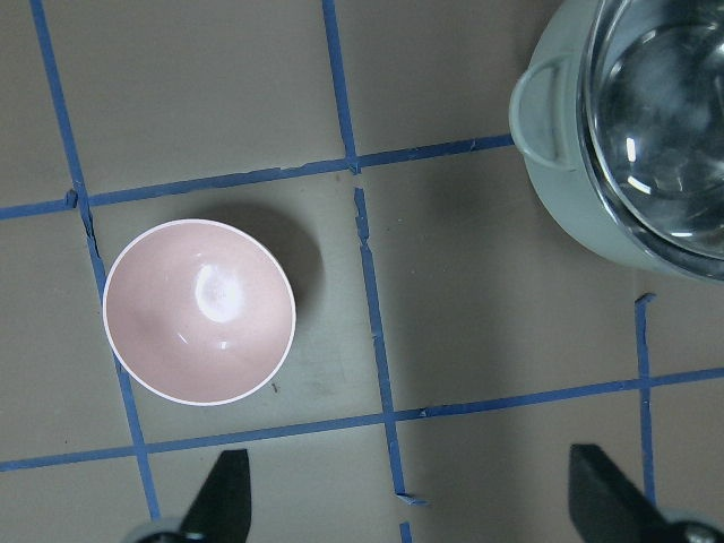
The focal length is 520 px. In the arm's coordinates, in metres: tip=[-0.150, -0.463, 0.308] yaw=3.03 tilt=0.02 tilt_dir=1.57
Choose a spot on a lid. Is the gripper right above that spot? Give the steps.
Lid: pixel (654, 78)
Spot straight below the gripper: (380, 291)
Offset right in the picture ≈ 0.207 m
Offset up in the picture ≈ 0.168 m
Picture right, in the arm's axes = (cos(yaw), sin(yaw)) = (cos(3.03), sin(3.03)) = (-0.994, 0.111)
Picture up, in the arm's axes = (-sin(yaw), cos(yaw)) = (-0.111, -0.994)
Move = offset right * picture right + offset up * picture up = 0.207 * (-0.994, 0.111) + 0.168 * (-0.111, -0.994) = (-0.224, -0.144) m
New position = tip + move = (-0.150, -0.463) + (-0.224, -0.144) = (-0.374, -0.607) m
Length of the move = sqrt((-0.224)^2 + (-0.144)^2) = 0.266 m
Lined up (within 0.02 m)? 0.266 >= 0.02, so no
